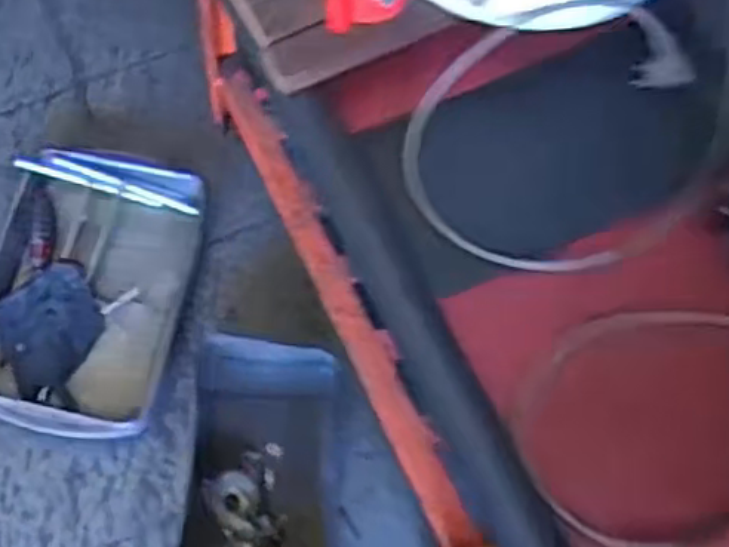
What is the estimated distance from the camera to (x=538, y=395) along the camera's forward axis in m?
0.836

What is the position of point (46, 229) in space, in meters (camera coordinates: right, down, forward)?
(-0.402, -0.056, 1.164)

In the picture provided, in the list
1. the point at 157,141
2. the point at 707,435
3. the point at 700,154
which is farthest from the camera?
the point at 157,141

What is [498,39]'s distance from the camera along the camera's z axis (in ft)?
2.858

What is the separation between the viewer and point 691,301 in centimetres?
84.9

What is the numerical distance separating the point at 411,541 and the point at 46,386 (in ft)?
1.509

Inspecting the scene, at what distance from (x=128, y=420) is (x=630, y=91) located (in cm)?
65.2

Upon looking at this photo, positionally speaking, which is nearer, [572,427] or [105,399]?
[572,427]

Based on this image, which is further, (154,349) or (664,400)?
(154,349)

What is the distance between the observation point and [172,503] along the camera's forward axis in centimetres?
108.2

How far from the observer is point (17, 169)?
1158 mm

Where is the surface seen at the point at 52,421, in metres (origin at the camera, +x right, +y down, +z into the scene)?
(-0.371, 0.177, 1.100)

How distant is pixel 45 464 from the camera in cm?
108.4

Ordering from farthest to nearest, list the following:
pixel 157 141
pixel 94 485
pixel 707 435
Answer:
pixel 157 141 > pixel 94 485 > pixel 707 435

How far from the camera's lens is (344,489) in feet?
3.569

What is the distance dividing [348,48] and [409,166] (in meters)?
0.122

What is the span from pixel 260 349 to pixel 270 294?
0.285ft

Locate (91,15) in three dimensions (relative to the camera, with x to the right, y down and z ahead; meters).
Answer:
(-0.387, -0.366, 1.301)

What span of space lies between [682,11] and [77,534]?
0.836m

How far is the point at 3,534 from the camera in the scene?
1055 mm

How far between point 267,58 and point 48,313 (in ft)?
1.545

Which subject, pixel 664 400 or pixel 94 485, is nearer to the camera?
pixel 664 400

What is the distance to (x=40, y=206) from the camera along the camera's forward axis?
1167mm
